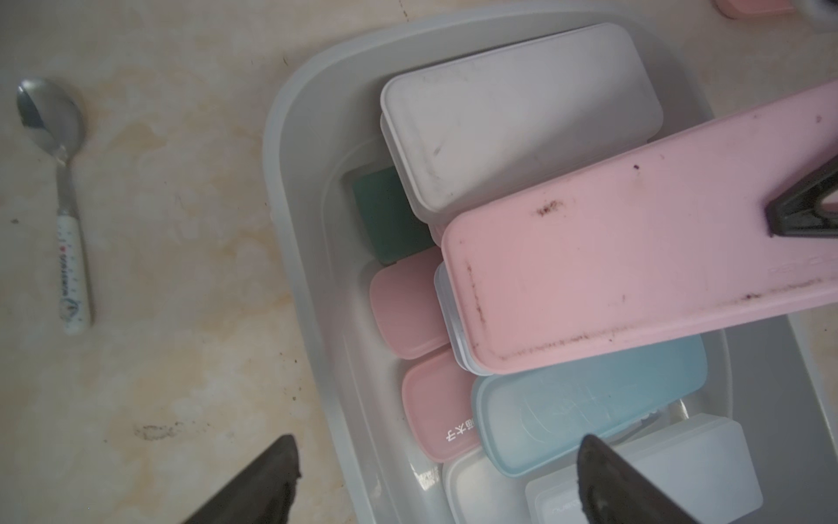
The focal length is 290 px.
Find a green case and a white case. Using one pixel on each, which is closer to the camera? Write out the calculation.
Green case: at (385, 212), depth ≈ 23.7 cm
White case: at (512, 117), depth ≈ 19.2 cm
Compare the depths: 19.2 < 23.7
Closer to the camera: white case
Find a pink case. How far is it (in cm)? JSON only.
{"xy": [635, 263], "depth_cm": 15.0}
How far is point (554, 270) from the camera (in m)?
0.157
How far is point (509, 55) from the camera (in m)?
0.200
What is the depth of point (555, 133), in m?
0.198
